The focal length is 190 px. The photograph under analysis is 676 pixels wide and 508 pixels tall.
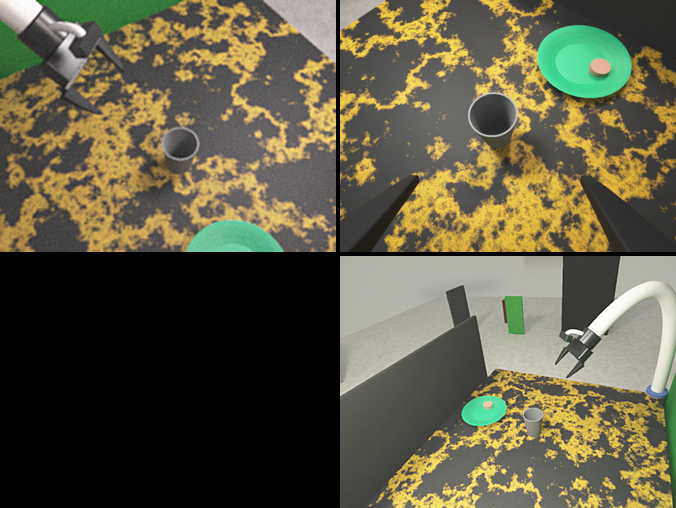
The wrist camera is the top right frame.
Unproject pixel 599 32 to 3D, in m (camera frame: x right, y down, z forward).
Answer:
(0.234, -0.240, 0.493)

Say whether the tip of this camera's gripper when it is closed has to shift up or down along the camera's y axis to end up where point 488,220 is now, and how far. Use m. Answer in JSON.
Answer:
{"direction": "down", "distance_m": 0.139}

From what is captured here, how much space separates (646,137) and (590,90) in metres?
0.15

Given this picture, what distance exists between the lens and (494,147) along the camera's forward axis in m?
0.39

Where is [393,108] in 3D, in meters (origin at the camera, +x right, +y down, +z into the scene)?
(-0.264, -0.039, 0.443)

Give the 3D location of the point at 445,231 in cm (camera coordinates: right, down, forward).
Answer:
(-11.2, 18.7, 34.2)

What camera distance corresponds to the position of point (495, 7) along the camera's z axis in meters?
0.57

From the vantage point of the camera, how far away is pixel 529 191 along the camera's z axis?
1.196 feet

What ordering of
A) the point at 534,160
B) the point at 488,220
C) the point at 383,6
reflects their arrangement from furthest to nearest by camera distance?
the point at 383,6, the point at 534,160, the point at 488,220

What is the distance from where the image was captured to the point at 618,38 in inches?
19.97

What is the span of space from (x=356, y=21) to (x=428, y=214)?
23.36 inches

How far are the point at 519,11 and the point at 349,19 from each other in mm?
1643

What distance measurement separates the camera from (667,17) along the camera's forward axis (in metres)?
0.49

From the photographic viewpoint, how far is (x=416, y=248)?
1.094ft

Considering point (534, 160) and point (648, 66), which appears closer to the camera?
point (534, 160)

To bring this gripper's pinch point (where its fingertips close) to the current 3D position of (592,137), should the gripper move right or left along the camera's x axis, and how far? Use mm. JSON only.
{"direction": "right", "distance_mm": 182}

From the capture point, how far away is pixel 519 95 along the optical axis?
0.45 meters

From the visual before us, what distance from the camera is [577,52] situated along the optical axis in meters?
0.49

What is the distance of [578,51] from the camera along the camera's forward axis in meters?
0.49

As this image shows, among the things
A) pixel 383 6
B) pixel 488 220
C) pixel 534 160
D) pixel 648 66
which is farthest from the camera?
pixel 383 6

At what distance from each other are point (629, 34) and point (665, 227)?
1.724 ft

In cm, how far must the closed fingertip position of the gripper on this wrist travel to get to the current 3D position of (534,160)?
28.1

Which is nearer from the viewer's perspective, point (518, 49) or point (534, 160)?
point (534, 160)

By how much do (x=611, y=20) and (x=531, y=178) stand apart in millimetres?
545

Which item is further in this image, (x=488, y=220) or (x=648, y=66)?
(x=648, y=66)

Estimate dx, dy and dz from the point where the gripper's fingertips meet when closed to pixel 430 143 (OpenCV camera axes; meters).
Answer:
(-0.160, 0.006, 0.292)

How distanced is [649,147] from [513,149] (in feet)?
0.91
